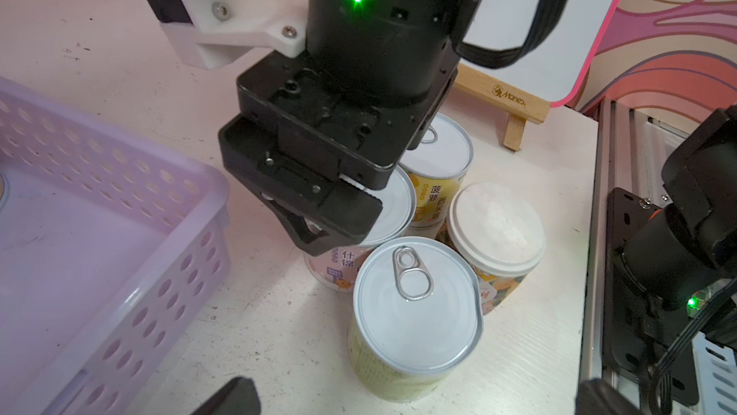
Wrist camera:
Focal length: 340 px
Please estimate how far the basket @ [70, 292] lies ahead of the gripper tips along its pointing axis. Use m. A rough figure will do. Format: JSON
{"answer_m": 0.09}
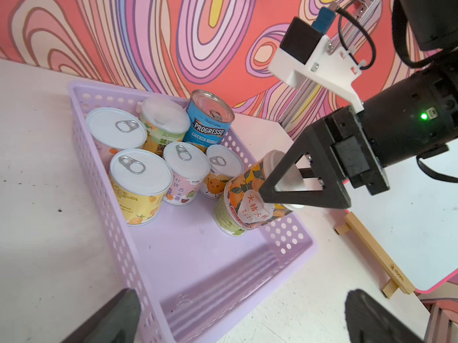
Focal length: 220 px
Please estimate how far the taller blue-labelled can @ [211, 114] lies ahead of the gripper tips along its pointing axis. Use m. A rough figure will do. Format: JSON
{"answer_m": 0.31}
